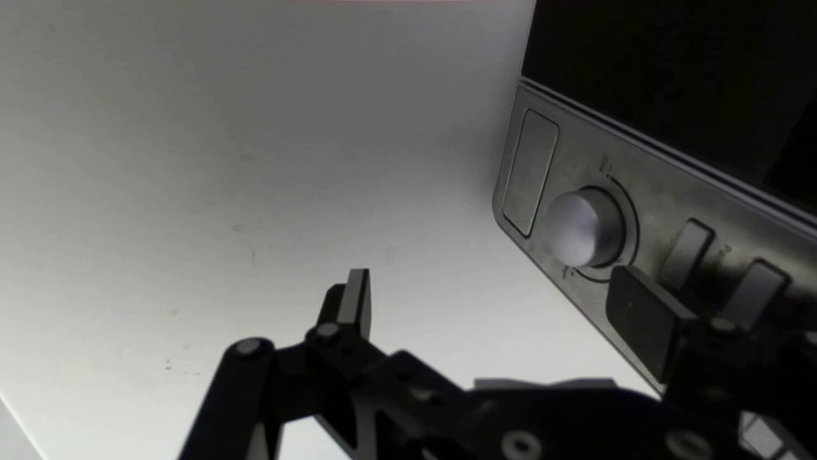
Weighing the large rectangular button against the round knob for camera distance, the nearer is the round knob.
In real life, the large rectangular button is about 6 centimeters long.
